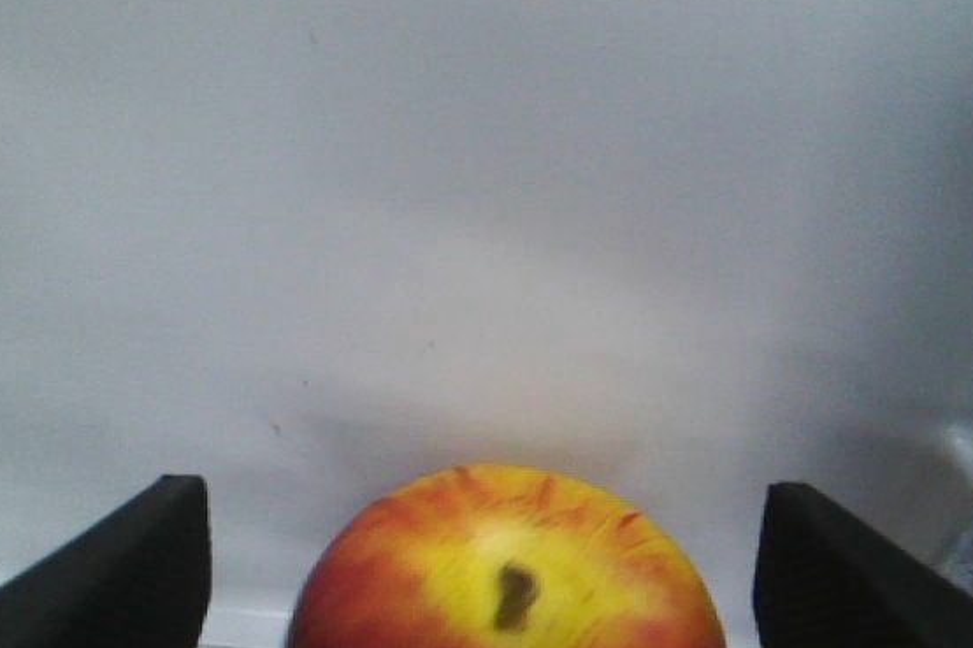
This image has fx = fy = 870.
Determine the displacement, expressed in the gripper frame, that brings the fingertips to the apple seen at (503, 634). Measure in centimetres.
right: 0.1 cm, down: 1.4 cm, back: 0.2 cm

